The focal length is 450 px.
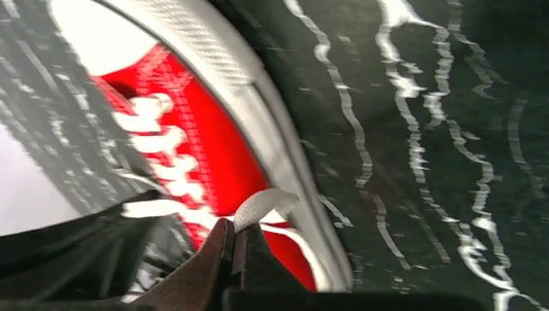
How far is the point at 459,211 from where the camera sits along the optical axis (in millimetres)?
192

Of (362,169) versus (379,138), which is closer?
(379,138)

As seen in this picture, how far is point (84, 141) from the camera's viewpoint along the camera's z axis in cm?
46.4

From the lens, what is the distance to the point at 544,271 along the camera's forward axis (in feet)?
0.602

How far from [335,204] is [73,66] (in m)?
0.240

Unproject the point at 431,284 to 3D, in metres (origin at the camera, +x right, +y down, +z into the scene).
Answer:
(0.084, 0.070, 0.240)

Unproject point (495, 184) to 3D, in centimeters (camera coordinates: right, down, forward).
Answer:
(8.4, 1.1, 17.1)

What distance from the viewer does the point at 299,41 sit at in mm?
187

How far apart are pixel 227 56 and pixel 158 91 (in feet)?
0.114

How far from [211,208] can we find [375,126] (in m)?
0.090

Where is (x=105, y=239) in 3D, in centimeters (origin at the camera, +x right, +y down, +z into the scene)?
(-10.8, 5.4, 28.0)

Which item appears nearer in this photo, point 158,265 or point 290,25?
point 290,25

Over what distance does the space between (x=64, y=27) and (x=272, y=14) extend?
0.098 metres

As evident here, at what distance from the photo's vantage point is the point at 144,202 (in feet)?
0.954

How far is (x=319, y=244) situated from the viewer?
0.815 ft

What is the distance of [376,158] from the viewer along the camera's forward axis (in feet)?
0.664

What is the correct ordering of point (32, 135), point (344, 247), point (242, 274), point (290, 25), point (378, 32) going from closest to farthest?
point (242, 274)
point (378, 32)
point (290, 25)
point (344, 247)
point (32, 135)

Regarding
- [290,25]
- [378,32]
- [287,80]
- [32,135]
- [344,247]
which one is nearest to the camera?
[378,32]

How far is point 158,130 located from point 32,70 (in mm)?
276

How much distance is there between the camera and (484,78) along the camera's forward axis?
147 mm

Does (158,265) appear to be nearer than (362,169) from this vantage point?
No

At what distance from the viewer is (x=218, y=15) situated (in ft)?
0.624

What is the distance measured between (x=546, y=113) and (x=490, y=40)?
2.9 centimetres
